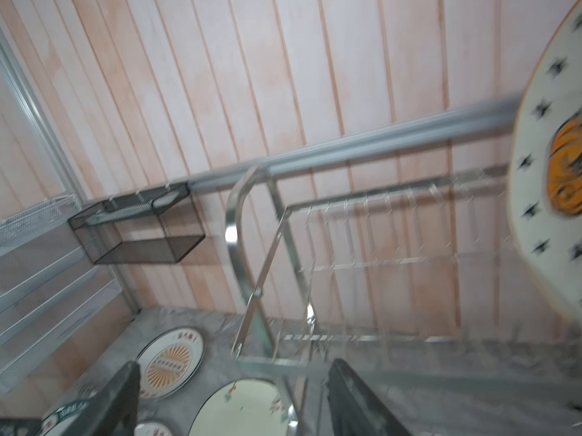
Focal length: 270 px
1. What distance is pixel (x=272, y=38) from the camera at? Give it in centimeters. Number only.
45.5
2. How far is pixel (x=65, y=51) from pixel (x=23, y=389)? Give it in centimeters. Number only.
81.0
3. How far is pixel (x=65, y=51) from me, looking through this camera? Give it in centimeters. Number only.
55.1
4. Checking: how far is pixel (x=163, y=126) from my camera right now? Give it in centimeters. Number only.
57.2
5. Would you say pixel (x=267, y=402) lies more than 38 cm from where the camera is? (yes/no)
yes
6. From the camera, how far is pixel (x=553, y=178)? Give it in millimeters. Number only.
247
